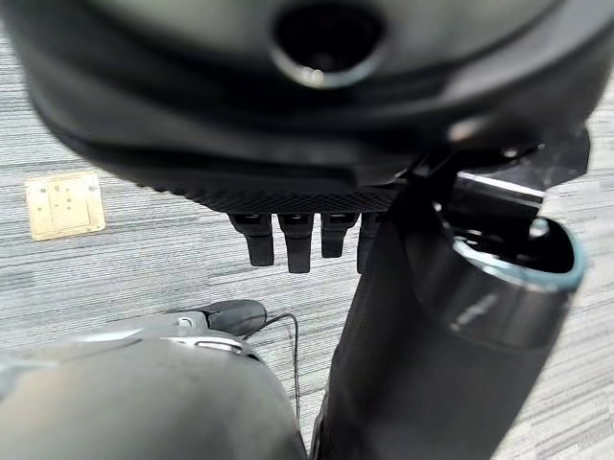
[INFO] dist the spot at pixel (185, 425) to the spot at pixel (213, 32) (cm): 12
[INFO] the spot at pixel (6, 205) depth from viewpoint (cm): 50
[INFO] sensor-to-spot at pixel (179, 131) distance (cm): 5
[INFO] camera-to-spot at pixel (185, 425) distance (cm): 11
[INFO] the spot at pixel (76, 365) depth value (cm): 14
[INFO] dist the spot at pixel (76, 365) to the spot at pixel (229, 277) (cm): 44
[INFO] depth of the spot at pixel (229, 277) (cm): 58
[INFO] sensor-to-spot at pixel (193, 170) distance (cm): 6
